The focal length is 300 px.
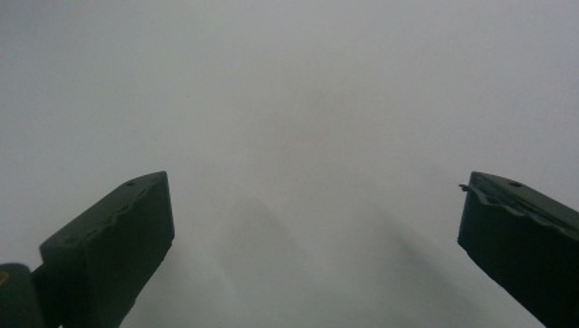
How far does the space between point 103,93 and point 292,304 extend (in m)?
0.134

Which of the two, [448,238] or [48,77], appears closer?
[448,238]

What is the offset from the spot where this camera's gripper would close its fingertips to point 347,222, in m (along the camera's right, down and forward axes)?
(0.014, 0.014, 0.005)

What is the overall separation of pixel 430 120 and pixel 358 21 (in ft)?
0.256

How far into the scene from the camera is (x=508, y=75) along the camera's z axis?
15.6cm

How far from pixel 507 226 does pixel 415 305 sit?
50mm

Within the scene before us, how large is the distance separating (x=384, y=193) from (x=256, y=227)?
0.179ft

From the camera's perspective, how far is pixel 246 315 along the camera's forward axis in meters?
0.101

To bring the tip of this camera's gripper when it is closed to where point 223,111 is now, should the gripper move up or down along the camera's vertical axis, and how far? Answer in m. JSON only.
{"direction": "up", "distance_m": 0.034}

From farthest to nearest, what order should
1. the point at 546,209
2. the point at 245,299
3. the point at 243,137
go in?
1. the point at 243,137
2. the point at 245,299
3. the point at 546,209

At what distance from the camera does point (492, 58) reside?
0.162 meters

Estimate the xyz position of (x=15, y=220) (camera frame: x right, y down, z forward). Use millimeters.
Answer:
(-108, 22, 116)

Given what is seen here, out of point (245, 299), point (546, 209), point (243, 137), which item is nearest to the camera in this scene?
point (546, 209)

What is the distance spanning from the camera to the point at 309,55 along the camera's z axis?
162 millimetres

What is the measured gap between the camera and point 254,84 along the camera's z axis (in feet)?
0.497

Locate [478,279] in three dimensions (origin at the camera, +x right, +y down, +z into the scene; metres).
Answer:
(0.070, 0.042, 0.108)

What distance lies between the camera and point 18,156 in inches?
5.13

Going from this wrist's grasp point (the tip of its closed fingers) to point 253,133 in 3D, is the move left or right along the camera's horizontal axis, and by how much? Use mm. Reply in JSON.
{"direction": "left", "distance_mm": 25}

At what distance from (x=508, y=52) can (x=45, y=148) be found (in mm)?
241

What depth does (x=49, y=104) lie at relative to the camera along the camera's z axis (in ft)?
0.474

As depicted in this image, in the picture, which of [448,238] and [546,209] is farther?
[448,238]

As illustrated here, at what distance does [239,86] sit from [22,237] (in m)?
0.109

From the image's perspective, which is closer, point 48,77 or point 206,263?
point 206,263

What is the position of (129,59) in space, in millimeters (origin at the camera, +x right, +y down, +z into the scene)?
(-86, -57, 159)

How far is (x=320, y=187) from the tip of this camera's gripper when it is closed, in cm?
1.3

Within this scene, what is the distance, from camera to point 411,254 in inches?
4.40

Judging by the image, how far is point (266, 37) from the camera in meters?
0.169
